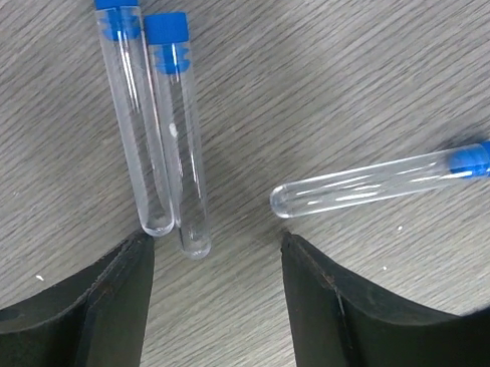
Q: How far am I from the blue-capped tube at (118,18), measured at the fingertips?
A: ~3.3 inches
